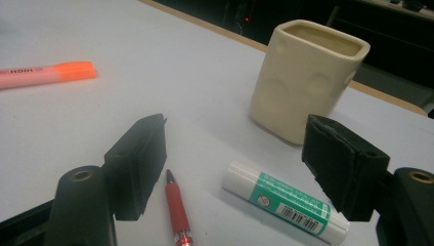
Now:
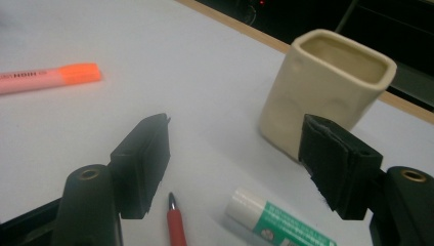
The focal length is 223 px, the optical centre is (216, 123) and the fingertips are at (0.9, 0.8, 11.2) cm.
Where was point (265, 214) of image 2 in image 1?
[260, 182]
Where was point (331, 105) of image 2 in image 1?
[314, 80]
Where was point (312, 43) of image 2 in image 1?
[294, 31]
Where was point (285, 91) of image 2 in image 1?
[272, 73]
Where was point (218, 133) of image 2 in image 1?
[211, 121]
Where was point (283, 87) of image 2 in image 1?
[271, 69]
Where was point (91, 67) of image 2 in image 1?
[87, 65]
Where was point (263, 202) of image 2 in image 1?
[258, 172]
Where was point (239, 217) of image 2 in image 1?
[234, 188]
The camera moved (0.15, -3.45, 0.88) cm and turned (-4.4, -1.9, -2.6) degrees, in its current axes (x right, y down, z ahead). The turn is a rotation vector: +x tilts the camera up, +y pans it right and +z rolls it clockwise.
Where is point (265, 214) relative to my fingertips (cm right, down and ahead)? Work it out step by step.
Match in image 1: (260, 182)
Lens distortion: small
Corrected for the turn = (260, 182) rotated by (4.4, 1.9, 2.6) degrees = (265, 166)
Disparity in y = 166 − 214 = -48 px
Pixels from centre = 166 − 123 = 43 px
Depth = (focal length × move down − pixels from centre × move ahead) ÷ disparity = (223 × (-3.45) − 43 × 0.88) ÷ (-48) = (-769.35 − 37.84) ÷ (-48) = -807.19 ÷ (-48) = 16.8 cm
Right of the camera = (x − centre x) × depth ÷ focal length = (265 − 216) × 16.8 ÷ 223 = 3.7 cm
Down from the camera = (y − centre y) × depth ÷ focal length = (214 − 123) × 16.8 ÷ 223 = 6.9 cm
From the fingertips = (right, down, depth) − fingertips = (3.7, 6.9, 16.8) − (0.9, 0.8, 11.2) = (2.8, 6.1, 5.6) cm
Between the fingers? no
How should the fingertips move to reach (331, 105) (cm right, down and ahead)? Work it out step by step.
Match in image 1: (314, 80)
Lens distortion: small
Corrected for the turn = (314, 80) rotated by (4.4, 1.9, 2.6) degrees = (327, 66)
Disparity in y = 66 − 105 = -39 px
Pixels from centre = 66 − 123 = -57 px
Depth = (focal length × move down − pixels from centre × move ahead) ÷ disparity = (223 × (-3.45) − (-57) × 0.88) ÷ (-39) = (-769.35 − (-50.16)) ÷ (-39) = -719.19 ÷ (-39) = 18.4 cm
Right of the camera = (x − centre x) × depth ÷ focal length = (331 − 216) × 18.4 ÷ 223 = 9.5 cm
Down from the camera = (y − centre y) × depth ÷ focal length = (105 − 123) × 18.4 ÷ 223 = -1.5 cm
From the fingertips = (right, down, depth) − fingertips = (9.5, -1.5, 18.4) − (0.9, 0.8, 11.2) = (8.6, -2.3, 7.2) cm
Between the fingers? no
